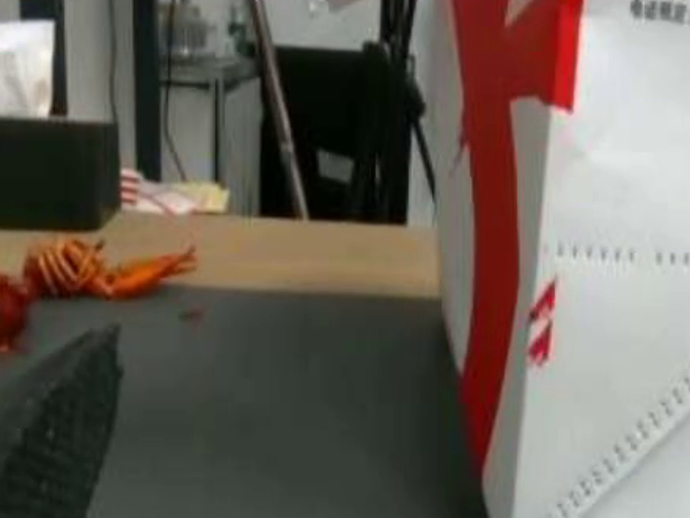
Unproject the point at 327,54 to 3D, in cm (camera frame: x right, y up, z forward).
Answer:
(-5.6, 53.2, 270.8)

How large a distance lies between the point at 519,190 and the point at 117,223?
591mm

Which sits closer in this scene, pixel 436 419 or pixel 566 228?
pixel 566 228

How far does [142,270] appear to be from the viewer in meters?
0.565

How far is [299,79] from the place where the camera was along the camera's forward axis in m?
2.754

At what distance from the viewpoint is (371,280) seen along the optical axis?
0.628 metres

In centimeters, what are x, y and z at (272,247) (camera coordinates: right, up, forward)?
(-6.6, 0.7, 71.2)

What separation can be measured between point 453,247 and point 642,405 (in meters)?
0.125

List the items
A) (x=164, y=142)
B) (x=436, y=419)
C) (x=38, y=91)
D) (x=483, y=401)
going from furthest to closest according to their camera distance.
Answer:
1. (x=164, y=142)
2. (x=38, y=91)
3. (x=436, y=419)
4. (x=483, y=401)

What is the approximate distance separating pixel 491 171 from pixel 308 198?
252.8 centimetres

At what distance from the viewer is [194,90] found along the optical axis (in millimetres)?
1833

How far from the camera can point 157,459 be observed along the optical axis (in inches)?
13.81

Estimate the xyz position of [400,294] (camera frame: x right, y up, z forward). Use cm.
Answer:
(4.3, -2.1, 59.4)

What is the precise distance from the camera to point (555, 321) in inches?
9.80

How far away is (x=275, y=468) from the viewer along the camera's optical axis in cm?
34.5

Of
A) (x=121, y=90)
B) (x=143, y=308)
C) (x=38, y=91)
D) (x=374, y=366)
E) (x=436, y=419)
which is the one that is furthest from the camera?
(x=121, y=90)

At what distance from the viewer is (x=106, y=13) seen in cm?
117.3

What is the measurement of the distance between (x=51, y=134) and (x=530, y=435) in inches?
22.76

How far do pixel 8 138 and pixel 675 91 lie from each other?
24.57 inches

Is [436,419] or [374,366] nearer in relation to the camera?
[436,419]

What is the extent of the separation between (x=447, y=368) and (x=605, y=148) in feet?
0.759

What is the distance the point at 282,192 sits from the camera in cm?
278.3
